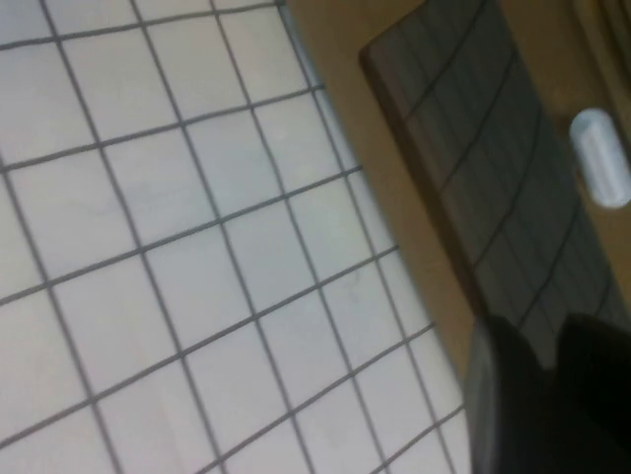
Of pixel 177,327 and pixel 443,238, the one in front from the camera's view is pixel 177,327.
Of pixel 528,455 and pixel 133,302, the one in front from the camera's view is pixel 528,455.
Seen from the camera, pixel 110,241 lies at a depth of 257mm.
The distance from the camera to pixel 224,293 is 281mm.
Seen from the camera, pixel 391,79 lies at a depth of 292mm.
